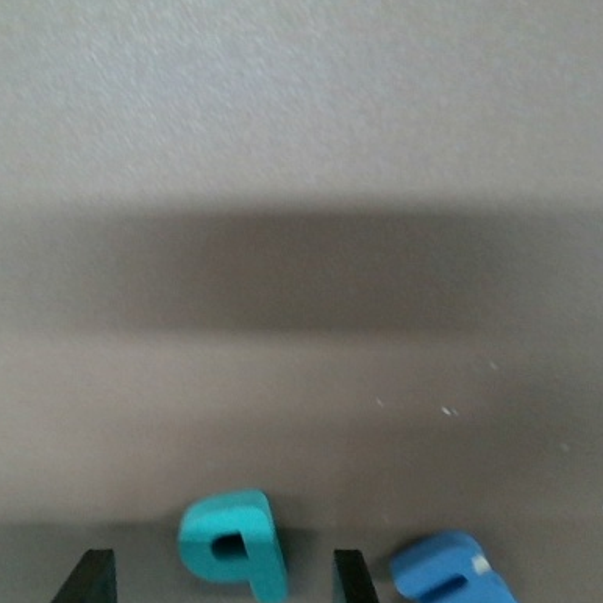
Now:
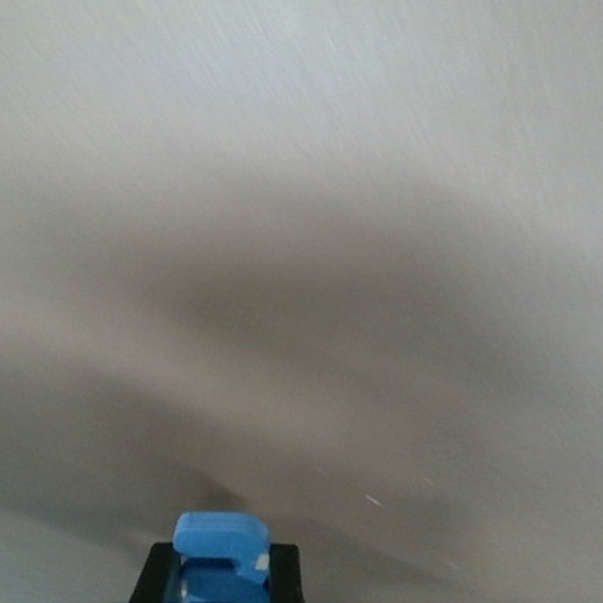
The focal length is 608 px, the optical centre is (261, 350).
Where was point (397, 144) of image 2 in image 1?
[307, 37]
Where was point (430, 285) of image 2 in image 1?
[407, 164]
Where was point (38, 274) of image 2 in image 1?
[26, 327]
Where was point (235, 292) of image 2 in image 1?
[217, 261]
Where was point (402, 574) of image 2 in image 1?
[520, 481]
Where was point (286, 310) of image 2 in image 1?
[274, 255]
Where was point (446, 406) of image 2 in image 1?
[483, 284]
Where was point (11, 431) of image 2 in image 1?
[69, 493]
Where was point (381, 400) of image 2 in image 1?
[413, 306]
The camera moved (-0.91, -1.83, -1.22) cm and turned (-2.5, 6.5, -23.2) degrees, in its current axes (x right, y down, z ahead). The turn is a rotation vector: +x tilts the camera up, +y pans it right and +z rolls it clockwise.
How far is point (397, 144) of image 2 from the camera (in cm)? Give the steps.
In image 1: (307, 37)
Lens distortion: small
Corrected for the turn = (307, 37) rotated by (2.5, -6.5, 23.2) degrees = (366, 38)
Disparity in y = 38 − 144 = -106 px
Pixels from centre = 38 − 350 = -312 px
Depth = (focal length × move down − pixels from centre × move ahead) ÷ disparity = (608 × (-1.83) − (-312) × (-1.22)) ÷ (-106) = (-1112.64 − 380.64) ÷ (-106) = -1493.28 ÷ (-106) = 14.1 cm
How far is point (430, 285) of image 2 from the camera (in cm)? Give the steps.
In image 1: (407, 164)
Lens distortion: small
Corrected for the turn = (407, 164) rotated by (2.5, -6.5, 23.2) degrees = (404, 199)
Disparity in y = 199 − 285 = -86 px
Pixels from centre = 199 − 350 = -151 px
Depth = (focal length × move down − pixels from centre × move ahead) ÷ disparity = (608 × (-1.83) − (-151) × (-1.22)) ÷ (-86) = (-1112.64 − 184.22) ÷ (-86) = -1296.86 ÷ (-86) = 15.1 cm
